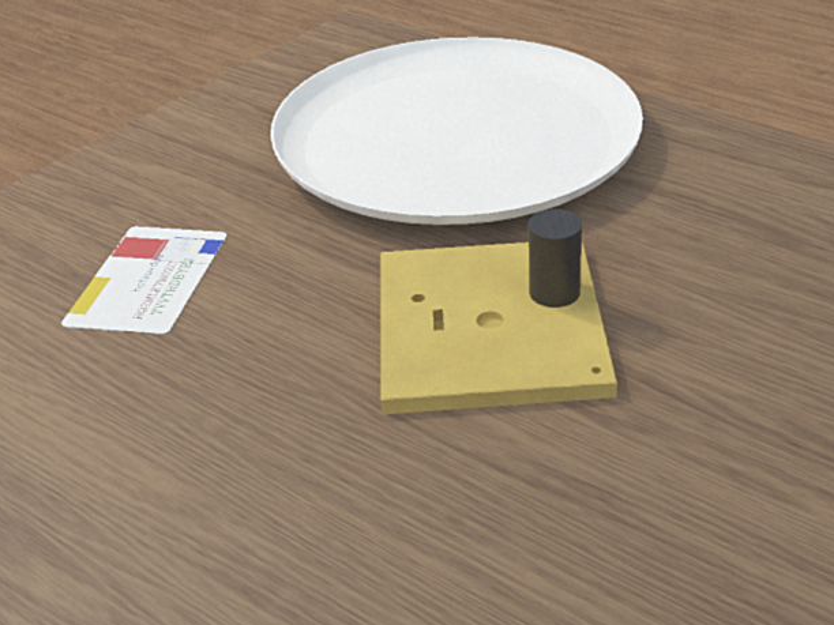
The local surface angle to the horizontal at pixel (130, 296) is 0°.
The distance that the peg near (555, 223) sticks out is 39 mm.
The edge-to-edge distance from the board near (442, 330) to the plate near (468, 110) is 16 mm.
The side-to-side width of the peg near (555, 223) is 25 mm.
